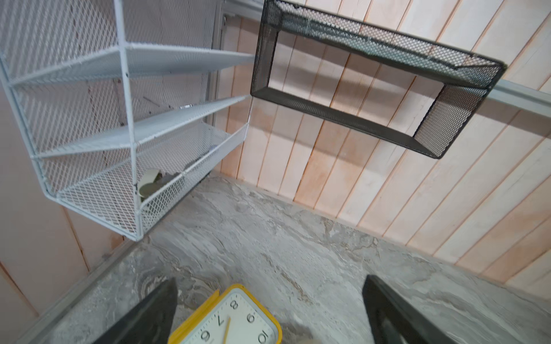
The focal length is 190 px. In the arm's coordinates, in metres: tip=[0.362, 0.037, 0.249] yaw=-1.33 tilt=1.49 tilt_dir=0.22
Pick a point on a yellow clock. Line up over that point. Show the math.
Yellow clock: at (230, 318)
Where the gripper would land: below the image
Gap right in the image ≈ -0.005 m
Gap up in the image ≈ 0.070 m
Image right, in the arm's axes = (cos(yaw), sin(yaw)) = (cos(-1.33), sin(-1.33)) = (0.238, -0.971)
Image up, in the arm's axes = (-sin(yaw), cos(yaw)) = (0.971, 0.238)
Move = gap right × image right + gap up × image up = -0.005 × (0.238, -0.971) + 0.070 × (0.971, 0.238) = (0.067, 0.022) m
New position = tip + move = (0.362, 0.037) + (0.067, 0.022) = (0.429, 0.059) m
Distance to move = √(0.067² + 0.022²) = 0.071 m
Lined up to begin with (within 0.02 m)? 0.071 ≥ 0.02, so no
